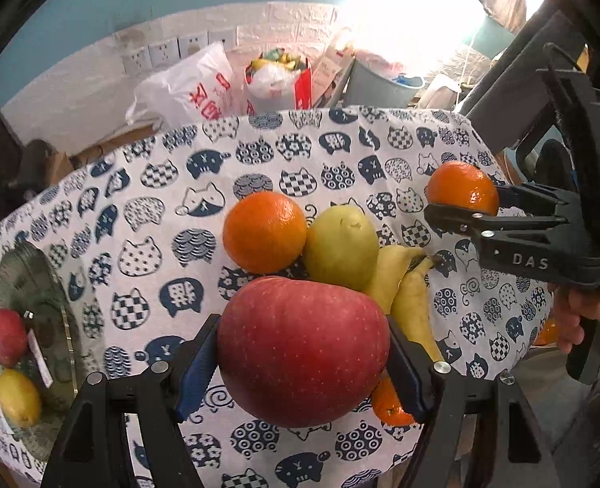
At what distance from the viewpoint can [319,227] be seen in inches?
7.70

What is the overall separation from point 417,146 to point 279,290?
0.321 metres

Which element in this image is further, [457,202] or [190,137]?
[190,137]

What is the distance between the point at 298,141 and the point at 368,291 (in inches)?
7.28

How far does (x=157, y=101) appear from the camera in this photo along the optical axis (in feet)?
1.574

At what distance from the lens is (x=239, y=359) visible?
81 millimetres

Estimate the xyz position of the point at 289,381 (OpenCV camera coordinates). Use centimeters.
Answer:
(-0.4, 4.6, 7.3)

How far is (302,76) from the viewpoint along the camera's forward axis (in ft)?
1.724

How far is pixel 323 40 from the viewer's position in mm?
601

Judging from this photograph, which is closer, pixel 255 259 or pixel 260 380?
pixel 260 380

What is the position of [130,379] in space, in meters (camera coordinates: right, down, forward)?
(-0.060, 0.048, 0.062)

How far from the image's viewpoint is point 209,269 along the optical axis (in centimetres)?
20.5

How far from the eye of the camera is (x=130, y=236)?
7.45 inches

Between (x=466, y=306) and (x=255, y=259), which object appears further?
(x=466, y=306)

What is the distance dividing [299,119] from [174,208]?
0.178m

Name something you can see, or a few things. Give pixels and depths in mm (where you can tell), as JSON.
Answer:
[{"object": "glass plate", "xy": [40, 270]}, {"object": "round table", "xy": [112, 222], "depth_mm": 188}, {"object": "large red apple", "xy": [301, 351], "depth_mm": 75}]

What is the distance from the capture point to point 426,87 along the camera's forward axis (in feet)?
2.618

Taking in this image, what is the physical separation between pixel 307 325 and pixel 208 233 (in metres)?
0.167
